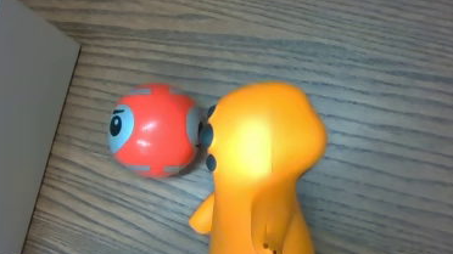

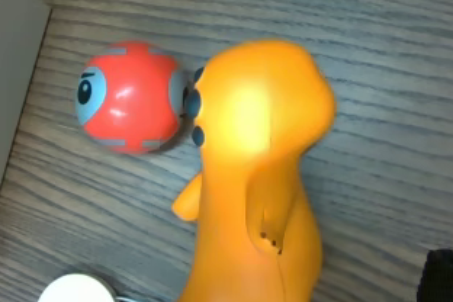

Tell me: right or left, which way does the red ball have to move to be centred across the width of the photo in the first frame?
right

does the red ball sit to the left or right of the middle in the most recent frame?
left

